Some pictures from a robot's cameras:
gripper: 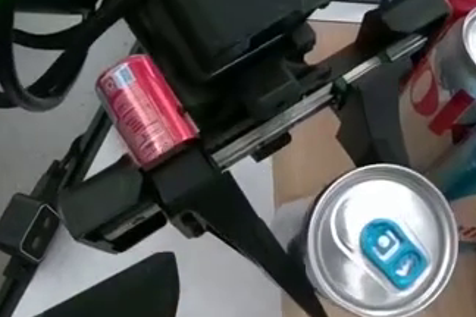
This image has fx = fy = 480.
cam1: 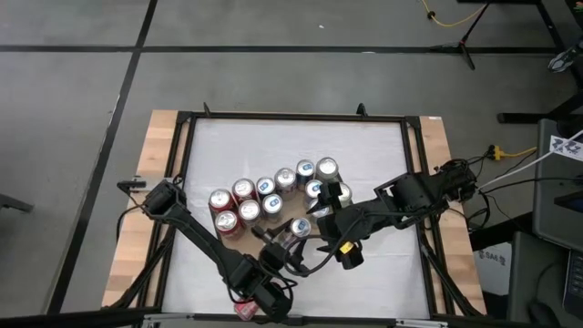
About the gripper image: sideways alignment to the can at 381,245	Right 1.5 cm.
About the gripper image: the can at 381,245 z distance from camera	15.9 cm.
